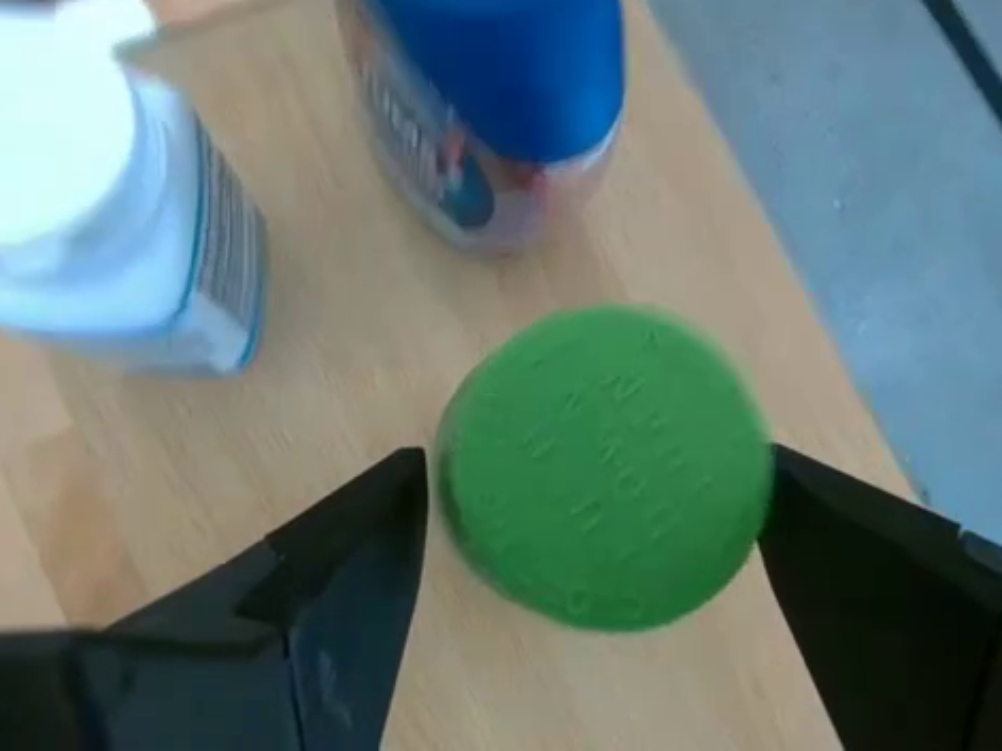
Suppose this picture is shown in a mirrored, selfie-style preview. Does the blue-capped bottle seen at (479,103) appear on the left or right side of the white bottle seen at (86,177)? Left.
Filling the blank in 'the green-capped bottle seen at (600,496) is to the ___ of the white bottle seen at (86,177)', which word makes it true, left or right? Right.
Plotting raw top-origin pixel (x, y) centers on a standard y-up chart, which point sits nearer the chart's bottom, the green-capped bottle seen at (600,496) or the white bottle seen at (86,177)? The white bottle.
